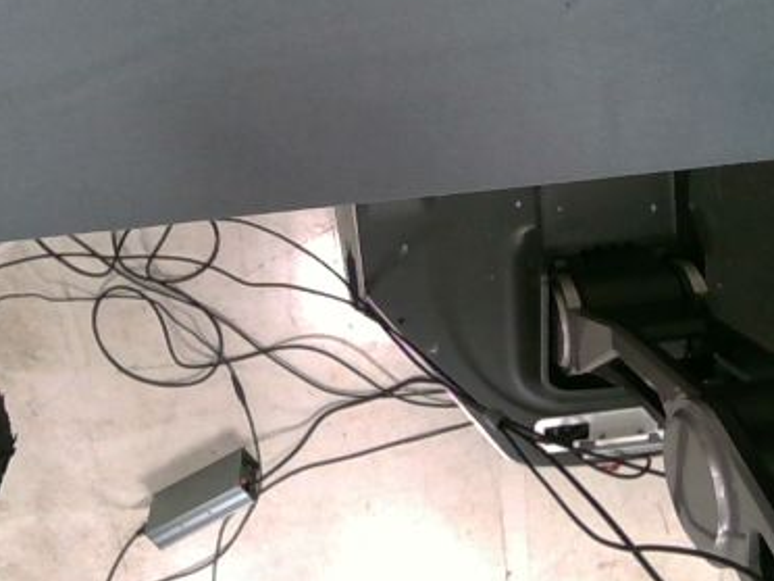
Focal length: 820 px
[request] Could you tell me the width of the small grey box seen at (202, 498)?
[reply] About 0.09 m.
[request] Quick question, how long is the small grey box seen at (202, 498)?
[reply] About 0.22 m.
[request] Camera distance of the small grey box seen at (202, 498)?
[reply] About 1.36 m.
